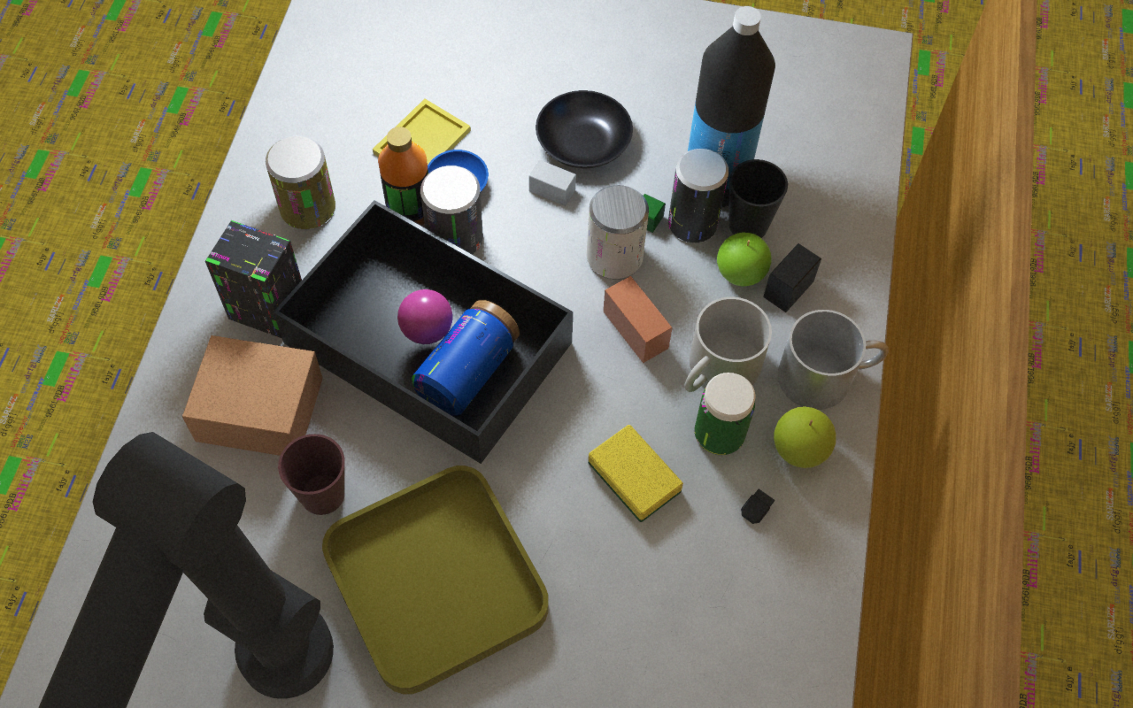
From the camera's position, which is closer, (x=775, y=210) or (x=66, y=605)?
(x=66, y=605)

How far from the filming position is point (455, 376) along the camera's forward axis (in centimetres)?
151.1

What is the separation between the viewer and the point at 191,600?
1447 millimetres

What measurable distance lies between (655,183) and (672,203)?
9.4cm

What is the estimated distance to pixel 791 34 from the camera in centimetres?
188.3

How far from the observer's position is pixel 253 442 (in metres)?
1.516

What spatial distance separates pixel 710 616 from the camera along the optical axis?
1.448 metres

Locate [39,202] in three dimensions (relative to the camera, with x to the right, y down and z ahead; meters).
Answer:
(-1.029, -0.296, 2.516)

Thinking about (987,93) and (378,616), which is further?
(987,93)

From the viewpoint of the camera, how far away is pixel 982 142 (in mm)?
1678

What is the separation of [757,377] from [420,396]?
41.4cm

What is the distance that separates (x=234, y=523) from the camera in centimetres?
102.7

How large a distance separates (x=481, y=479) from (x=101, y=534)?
44.1 cm

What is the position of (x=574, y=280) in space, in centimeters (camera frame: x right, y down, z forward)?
(1.1, -9.4, 166.6)

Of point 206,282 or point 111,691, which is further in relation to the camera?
point 206,282

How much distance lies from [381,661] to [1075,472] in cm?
140.0

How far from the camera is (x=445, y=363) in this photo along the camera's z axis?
1.515 m
